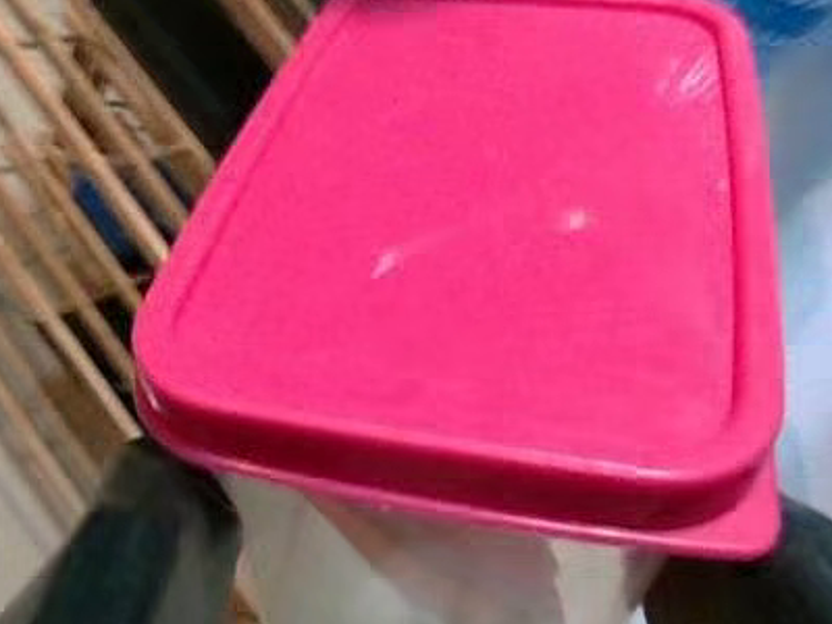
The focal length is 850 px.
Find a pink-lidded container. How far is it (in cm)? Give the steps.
Pixel: (460, 327)
Opposite edges: (136, 333), (778, 355)
Size in pixels = √((778 - 136)² + (355 - 333)²) = 642 px
Actual size ≈ 6.1 cm
Depth = focal length · actual size / size in pixels = 850 · 6.1 / 642 = 8.1 cm
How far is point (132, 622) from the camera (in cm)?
6.7
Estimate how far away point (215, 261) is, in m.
0.091
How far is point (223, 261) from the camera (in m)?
0.091
